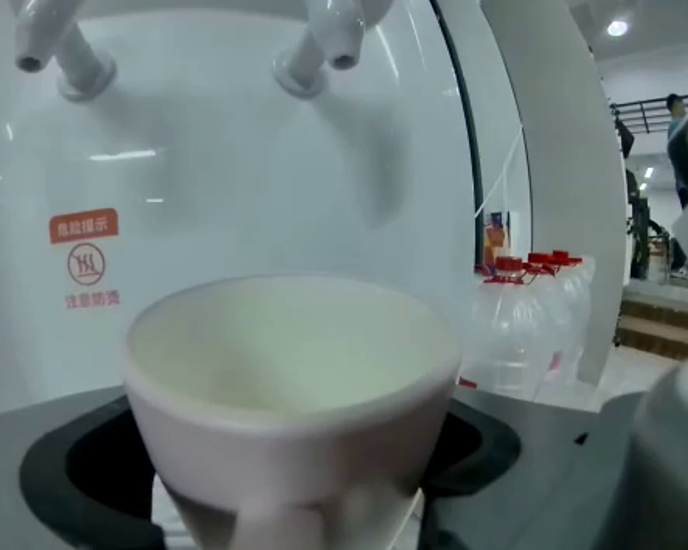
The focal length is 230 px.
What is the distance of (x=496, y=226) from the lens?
2.950 feet

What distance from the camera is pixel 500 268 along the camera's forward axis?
1.712ft

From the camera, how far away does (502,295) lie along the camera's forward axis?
0.503m

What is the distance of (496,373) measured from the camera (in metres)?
0.492

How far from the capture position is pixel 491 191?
1001 millimetres

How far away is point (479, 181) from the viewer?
1.063 metres

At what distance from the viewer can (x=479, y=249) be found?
104.5cm
